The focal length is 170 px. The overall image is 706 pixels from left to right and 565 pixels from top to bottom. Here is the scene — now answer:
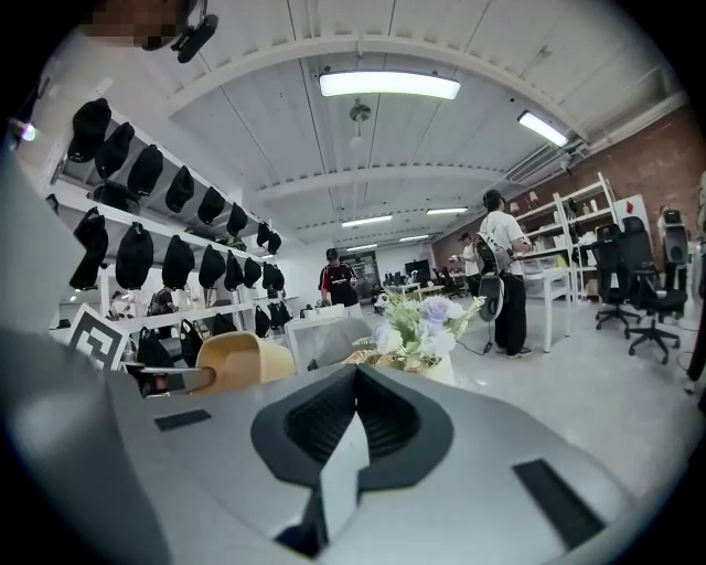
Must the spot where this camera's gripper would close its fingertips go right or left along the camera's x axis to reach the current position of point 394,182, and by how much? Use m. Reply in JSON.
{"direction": "right", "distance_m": 0.721}

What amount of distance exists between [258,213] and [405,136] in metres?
2.565

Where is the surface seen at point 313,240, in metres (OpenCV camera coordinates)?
(-1.307, -1.307, 4.832)

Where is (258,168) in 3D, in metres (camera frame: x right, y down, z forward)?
(-1.394, -1.630, 1.877)

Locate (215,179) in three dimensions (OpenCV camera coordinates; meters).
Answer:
(-1.902, -1.400, 1.616)

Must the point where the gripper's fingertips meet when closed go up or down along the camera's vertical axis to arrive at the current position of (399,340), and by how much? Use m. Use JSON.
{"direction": "down", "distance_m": 0.037}

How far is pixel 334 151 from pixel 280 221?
2.205 metres

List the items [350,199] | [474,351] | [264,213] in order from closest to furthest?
[474,351] < [264,213] < [350,199]

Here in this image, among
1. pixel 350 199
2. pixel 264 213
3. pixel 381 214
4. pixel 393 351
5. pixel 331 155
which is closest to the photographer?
pixel 393 351

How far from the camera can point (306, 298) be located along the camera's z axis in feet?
16.301

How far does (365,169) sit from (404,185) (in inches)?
40.52

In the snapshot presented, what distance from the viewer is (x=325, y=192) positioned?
2.930 m

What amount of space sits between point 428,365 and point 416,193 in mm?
4040

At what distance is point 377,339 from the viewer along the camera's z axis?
26.0cm

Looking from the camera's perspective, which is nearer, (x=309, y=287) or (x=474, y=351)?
(x=474, y=351)

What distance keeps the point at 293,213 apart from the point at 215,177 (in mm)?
1928

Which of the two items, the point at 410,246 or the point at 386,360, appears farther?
the point at 410,246

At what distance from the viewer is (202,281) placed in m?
0.743

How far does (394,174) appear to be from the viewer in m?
2.461

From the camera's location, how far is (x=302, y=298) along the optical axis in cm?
495.5

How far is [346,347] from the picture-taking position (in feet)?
3.578

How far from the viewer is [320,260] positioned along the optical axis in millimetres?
4935

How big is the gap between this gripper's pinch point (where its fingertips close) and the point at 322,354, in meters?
0.979

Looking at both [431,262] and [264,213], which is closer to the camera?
[264,213]

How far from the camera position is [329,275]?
252.3cm

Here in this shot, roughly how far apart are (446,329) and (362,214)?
4411mm

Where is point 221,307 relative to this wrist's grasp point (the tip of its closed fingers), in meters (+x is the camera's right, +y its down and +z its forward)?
(-0.847, 0.097, 0.764)
